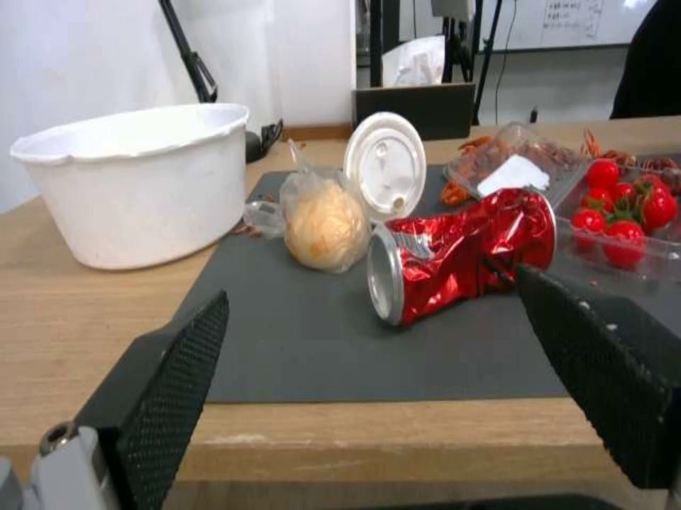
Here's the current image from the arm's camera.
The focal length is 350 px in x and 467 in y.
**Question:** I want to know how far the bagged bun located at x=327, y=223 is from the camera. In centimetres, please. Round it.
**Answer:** 31 centimetres

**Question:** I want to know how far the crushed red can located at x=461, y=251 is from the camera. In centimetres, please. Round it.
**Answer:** 25 centimetres

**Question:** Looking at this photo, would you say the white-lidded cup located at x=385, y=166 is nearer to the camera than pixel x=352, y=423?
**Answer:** no

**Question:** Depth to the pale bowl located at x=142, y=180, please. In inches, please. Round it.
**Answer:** 12 inches

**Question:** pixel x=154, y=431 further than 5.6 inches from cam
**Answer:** no

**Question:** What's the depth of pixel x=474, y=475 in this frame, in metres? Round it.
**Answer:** 0.18 metres

